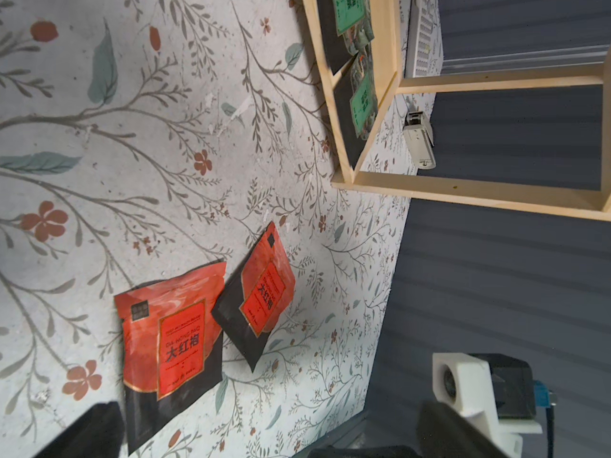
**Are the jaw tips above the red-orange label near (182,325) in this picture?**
no

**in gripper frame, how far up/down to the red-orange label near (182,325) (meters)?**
0.05 down

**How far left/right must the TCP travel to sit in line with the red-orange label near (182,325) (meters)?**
0.05 to the left

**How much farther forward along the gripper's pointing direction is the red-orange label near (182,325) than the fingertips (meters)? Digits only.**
0.09

